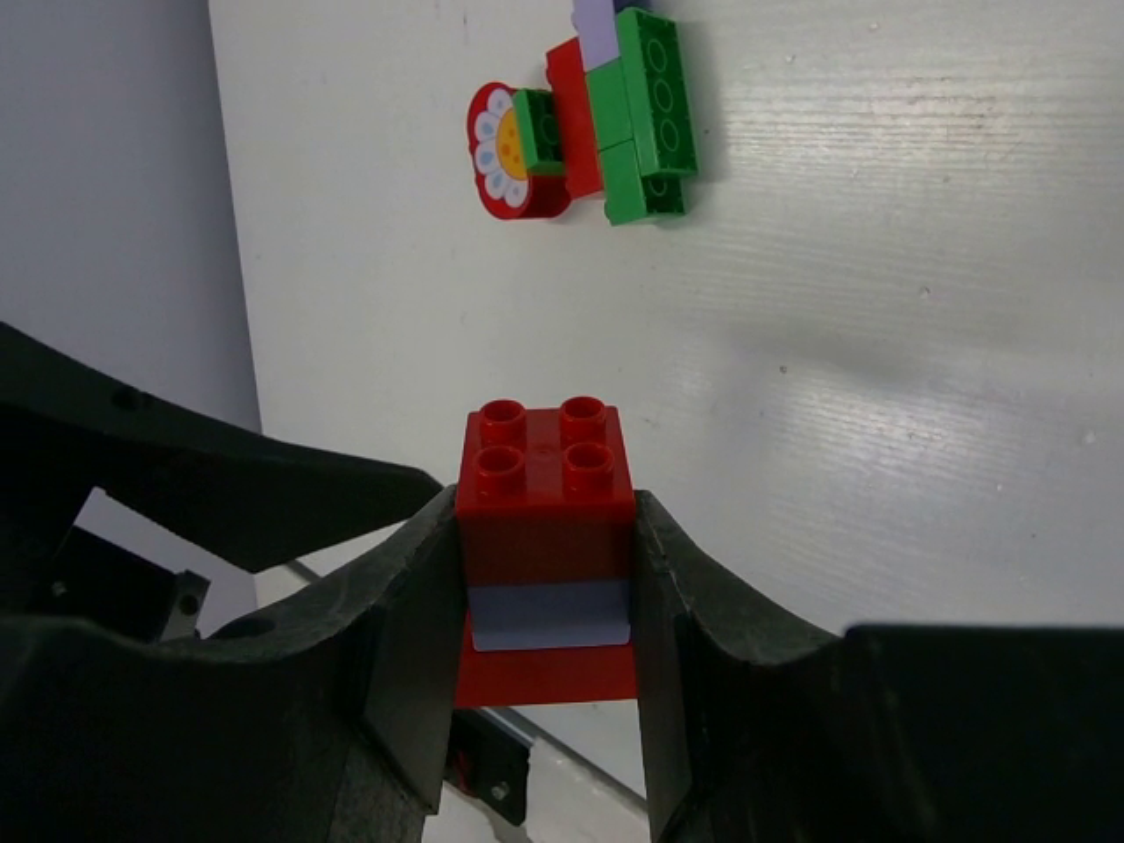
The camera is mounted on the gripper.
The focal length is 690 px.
Of the red lego at (545, 496) and the small green lego at (536, 122), which has the smaller depth?
=> The red lego.
Let's figure out how wide the red lego at (545, 496) is.
=> Approximately 32 mm.
